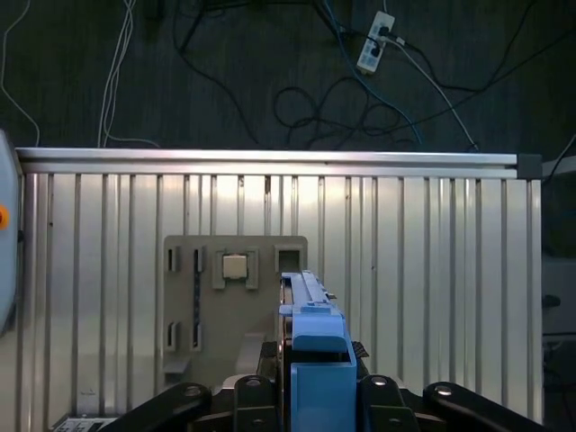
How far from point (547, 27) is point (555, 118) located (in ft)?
1.217

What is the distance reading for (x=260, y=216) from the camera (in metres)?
0.529

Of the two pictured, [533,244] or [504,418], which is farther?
[533,244]

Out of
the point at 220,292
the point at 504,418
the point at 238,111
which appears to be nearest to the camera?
the point at 504,418

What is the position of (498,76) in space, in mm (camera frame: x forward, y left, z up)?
(1407, -844, 580)

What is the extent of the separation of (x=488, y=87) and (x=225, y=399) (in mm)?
1640

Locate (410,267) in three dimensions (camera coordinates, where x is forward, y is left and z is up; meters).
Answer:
(0.533, -0.186, -0.070)

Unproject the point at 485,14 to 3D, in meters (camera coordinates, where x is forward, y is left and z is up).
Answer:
(1.412, -0.798, 0.828)

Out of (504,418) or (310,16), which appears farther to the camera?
(310,16)

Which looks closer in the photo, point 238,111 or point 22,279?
point 22,279

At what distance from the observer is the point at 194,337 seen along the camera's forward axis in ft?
1.623

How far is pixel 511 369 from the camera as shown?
1.750 ft

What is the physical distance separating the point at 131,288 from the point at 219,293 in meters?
0.131

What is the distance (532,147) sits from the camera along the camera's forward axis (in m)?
1.399

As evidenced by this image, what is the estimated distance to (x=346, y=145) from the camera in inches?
54.36

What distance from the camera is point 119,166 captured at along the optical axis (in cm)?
52.5

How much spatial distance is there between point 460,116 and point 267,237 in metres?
1.210

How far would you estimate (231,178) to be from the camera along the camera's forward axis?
0.530m

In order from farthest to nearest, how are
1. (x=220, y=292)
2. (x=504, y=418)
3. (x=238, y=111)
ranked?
(x=238, y=111)
(x=220, y=292)
(x=504, y=418)

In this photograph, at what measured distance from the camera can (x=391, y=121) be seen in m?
1.387

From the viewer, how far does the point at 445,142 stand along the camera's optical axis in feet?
4.562

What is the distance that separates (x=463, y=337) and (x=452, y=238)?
15.0 centimetres

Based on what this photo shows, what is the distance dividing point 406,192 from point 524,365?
12.55 inches
